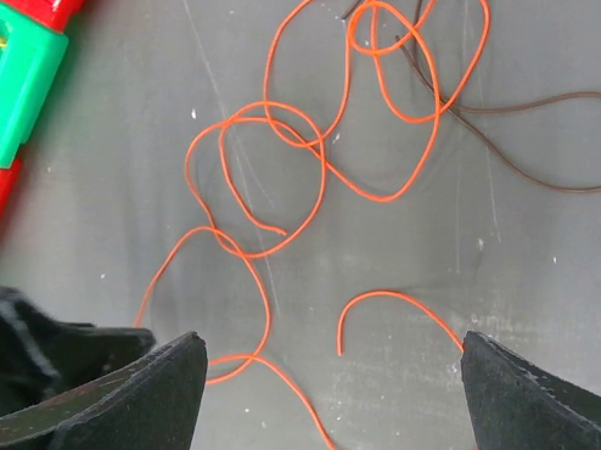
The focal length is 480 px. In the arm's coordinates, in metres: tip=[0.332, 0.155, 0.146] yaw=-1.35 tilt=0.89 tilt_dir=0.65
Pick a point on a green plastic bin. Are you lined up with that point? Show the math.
Green plastic bin: at (0, 118)
Going straight down, the gripper lands at: (444, 297)
Offset right in the image ≈ -0.330 m
Offset up in the image ≈ 0.119 m
Image right, in the arm's axes = (cos(yaw), sin(yaw)) = (cos(-1.35), sin(-1.35)) = (0.219, -0.976)
Image up, in the arm's axes = (-sin(yaw), cos(yaw)) = (0.976, 0.219)
Move = offset right × image right + offset up × image up = -0.330 × (0.219, -0.976) + 0.119 × (0.976, 0.219) = (0.044, 0.348) m
New position = tip + move = (0.332, 0.155) + (0.044, 0.348) = (0.376, 0.503) m
Length of the move = √(0.044² + 0.348²) = 0.351 m
Lined up (within 0.02 m)? 0.351 ≥ 0.02, so no
